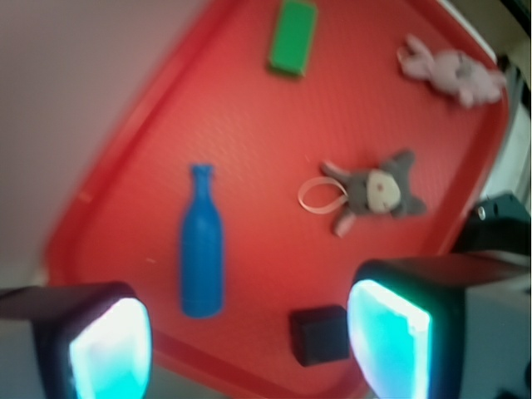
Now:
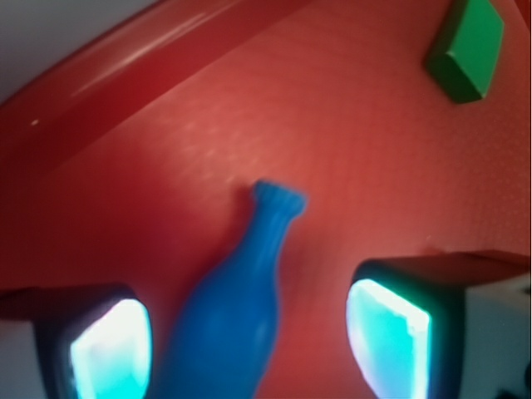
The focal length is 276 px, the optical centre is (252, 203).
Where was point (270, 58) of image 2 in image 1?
[179, 107]
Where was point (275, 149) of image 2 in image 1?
[199, 148]
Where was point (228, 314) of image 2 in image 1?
[195, 223]
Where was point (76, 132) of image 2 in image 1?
[110, 176]
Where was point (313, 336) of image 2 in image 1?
[258, 231]
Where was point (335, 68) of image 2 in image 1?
[213, 96]
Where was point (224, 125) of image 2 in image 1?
[170, 147]
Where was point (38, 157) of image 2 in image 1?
[99, 191]
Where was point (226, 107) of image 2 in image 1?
[168, 139]
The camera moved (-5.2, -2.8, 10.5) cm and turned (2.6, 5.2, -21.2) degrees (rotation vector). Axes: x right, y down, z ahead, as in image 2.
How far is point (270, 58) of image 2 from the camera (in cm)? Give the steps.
Same point in image 1: (179, 107)
Lens distortion: small
Corrected for the turn = (179, 107) rotated by (-2.6, -5.2, 21.2) degrees = (192, 94)
Shift in x = 192 − 270 = -78 px
Pixels from centre = 192 − 252 = -60 px
Depth = (focal length × move right − pixels from centre × move ahead) ÷ shift = (276 × (-5.2) − (-60) × 10.5) ÷ (-78) = (-1435.2 − (-630)) ÷ (-78) = -805.2 ÷ (-78) = 10.3 cm
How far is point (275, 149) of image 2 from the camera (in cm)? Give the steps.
Same point in image 1: (199, 148)
Lens distortion: small
Corrected for the turn = (199, 148) rotated by (-2.6, -5.2, 21.2) degrees = (195, 140)
Shift in x = 195 − 275 = -80 px
Pixels from centre = 195 − 252 = -57 px
Depth = (focal length × move right − pixels from centre × move ahead) ÷ shift = (276 × (-5.2) − (-57) × 10.5) ÷ (-80) = (-1435.2 − (-598.5)) ÷ (-80) = -836.7 ÷ (-80) = 10.5 cm
